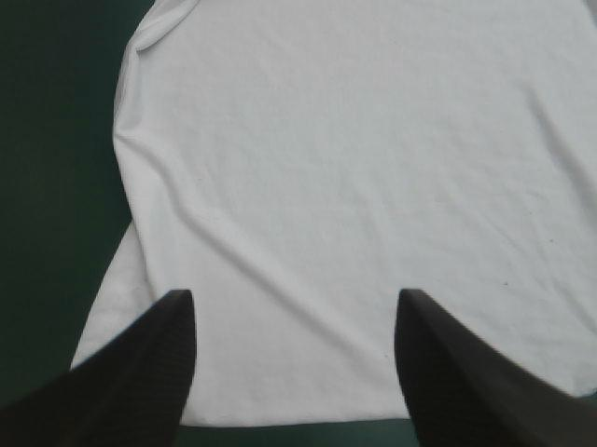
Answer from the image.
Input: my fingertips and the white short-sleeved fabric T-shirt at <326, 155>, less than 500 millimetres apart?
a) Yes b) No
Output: a
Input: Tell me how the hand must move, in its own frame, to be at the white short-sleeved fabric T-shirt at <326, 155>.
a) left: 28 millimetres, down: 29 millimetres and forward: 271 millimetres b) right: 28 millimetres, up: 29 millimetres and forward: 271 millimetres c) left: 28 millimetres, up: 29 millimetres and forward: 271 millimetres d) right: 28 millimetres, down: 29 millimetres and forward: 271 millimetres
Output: d
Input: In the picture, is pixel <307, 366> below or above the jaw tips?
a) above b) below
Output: b
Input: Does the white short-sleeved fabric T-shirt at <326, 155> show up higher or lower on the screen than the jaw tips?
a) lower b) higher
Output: b
